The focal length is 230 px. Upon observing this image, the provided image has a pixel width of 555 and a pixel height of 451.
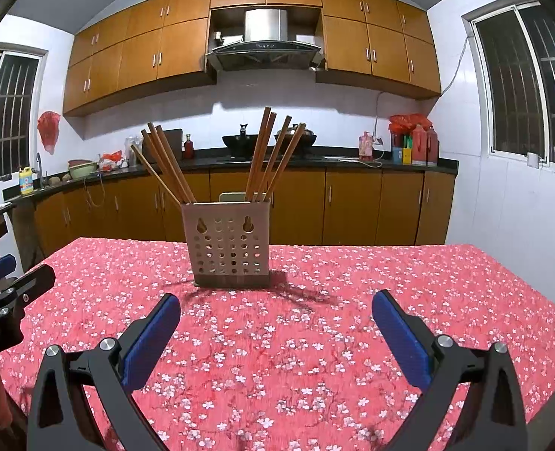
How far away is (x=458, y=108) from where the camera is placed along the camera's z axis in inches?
50.14

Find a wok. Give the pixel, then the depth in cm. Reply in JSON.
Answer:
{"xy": [240, 139], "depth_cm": 151.7}

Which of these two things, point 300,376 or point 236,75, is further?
point 236,75

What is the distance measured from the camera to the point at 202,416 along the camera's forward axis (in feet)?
0.49

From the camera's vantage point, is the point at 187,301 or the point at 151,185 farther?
the point at 151,185

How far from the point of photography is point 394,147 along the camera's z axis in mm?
1802

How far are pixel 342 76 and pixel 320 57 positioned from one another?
0.24 meters

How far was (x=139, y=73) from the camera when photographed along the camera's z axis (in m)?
1.32

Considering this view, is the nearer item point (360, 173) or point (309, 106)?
point (360, 173)

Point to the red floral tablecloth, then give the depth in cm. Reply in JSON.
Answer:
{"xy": [315, 359], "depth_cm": 22.5}

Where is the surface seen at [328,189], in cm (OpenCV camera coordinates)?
(33.7, -23.6, 149.2)

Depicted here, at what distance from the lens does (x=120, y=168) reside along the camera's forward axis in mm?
1713

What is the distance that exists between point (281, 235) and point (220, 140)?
1011mm

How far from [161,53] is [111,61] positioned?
55.4 centimetres

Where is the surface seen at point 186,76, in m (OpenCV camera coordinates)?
(-0.706, -1.165, 1.429)

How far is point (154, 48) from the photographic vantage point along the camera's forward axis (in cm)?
125.9

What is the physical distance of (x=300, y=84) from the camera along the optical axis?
69.41 inches

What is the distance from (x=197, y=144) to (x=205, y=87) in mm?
534

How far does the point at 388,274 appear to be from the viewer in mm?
396
